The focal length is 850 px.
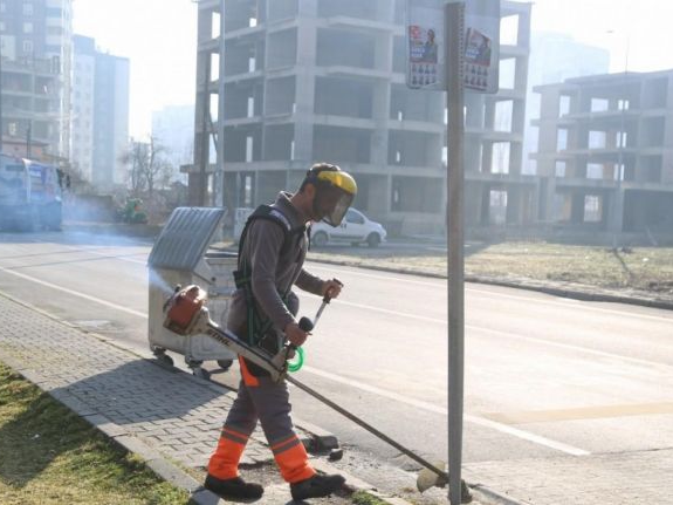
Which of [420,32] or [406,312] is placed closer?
[420,32]

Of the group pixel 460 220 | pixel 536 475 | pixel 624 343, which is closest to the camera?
pixel 460 220

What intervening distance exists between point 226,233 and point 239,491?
122 feet

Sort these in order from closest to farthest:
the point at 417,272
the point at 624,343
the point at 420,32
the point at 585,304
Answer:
1. the point at 420,32
2. the point at 624,343
3. the point at 585,304
4. the point at 417,272

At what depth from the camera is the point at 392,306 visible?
1409 centimetres

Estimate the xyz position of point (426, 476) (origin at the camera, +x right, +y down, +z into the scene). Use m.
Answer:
(0.48, 1.20, 4.56)

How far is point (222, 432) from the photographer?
174 inches

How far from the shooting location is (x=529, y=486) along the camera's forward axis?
4.91m

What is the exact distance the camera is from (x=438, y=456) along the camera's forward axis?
18.3 ft

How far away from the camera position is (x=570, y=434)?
619 centimetres

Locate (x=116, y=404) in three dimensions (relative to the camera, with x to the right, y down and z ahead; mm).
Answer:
(-1574, 1089, 6046)

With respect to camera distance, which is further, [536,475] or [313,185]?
[536,475]

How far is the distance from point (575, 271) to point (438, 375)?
16.0 metres

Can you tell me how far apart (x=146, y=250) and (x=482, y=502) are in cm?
2396

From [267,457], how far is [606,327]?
28.4ft

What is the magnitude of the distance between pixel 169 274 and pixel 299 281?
3.27 meters

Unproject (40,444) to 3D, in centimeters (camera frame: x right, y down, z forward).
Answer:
(-182, 118, 519)

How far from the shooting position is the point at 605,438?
6.11 meters

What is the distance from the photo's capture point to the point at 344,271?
22.1m

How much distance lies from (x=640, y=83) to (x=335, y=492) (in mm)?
76076

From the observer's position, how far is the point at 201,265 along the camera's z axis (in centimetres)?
746

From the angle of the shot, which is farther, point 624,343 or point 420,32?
point 624,343

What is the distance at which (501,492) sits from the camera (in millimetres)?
4734
